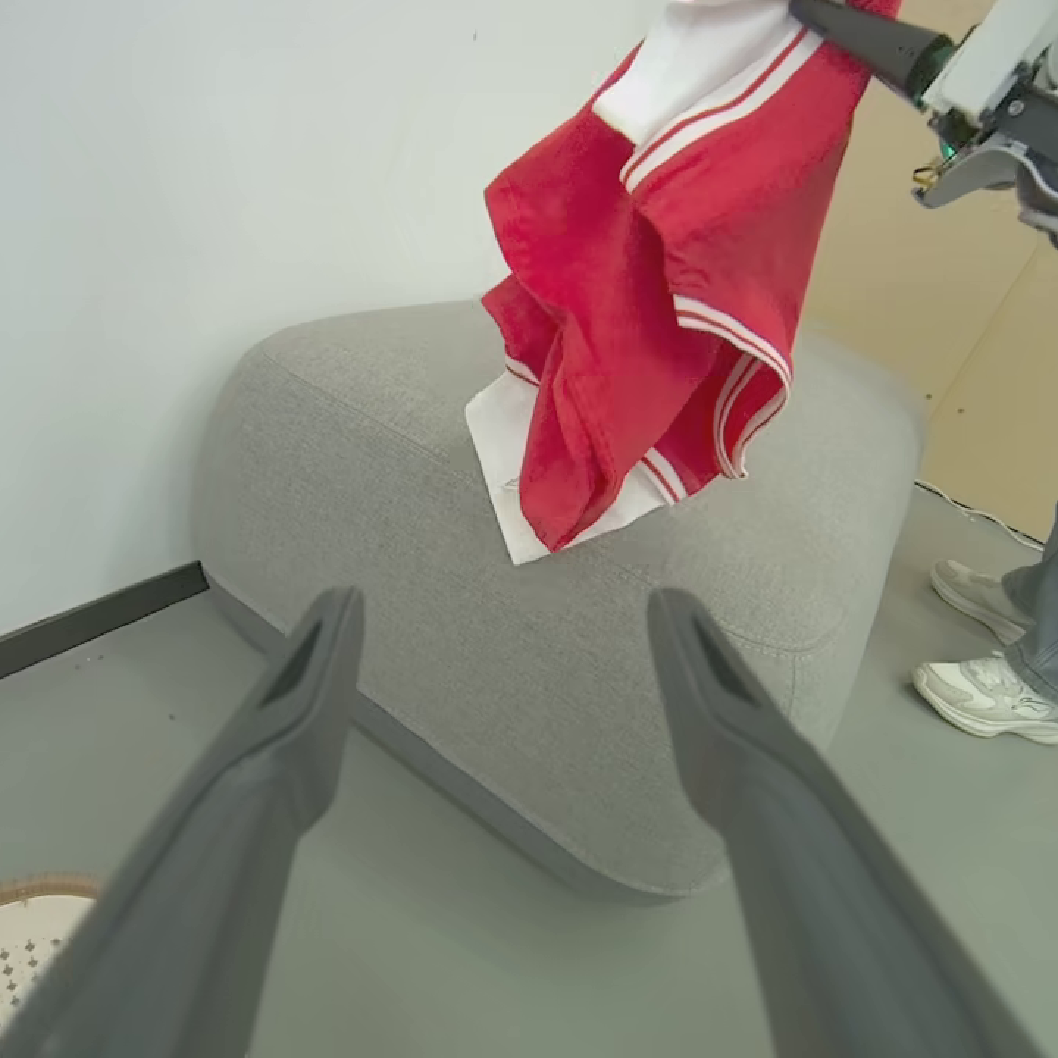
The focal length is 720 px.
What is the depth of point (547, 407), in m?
0.406
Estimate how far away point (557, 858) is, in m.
0.563
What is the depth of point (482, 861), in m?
0.625
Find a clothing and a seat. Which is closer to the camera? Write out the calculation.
Clothing: pixel (653, 294), depth ≈ 36.1 cm
Seat: pixel (401, 443), depth ≈ 52.0 cm
Comparison: 36.1 < 52.0
Answer: clothing
